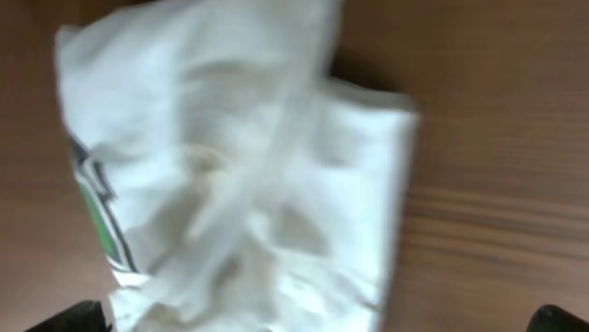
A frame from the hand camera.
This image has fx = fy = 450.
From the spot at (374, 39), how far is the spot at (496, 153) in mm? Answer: 79
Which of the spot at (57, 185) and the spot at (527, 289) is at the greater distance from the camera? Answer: spot at (57, 185)
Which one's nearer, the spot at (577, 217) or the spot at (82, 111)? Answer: spot at (577, 217)
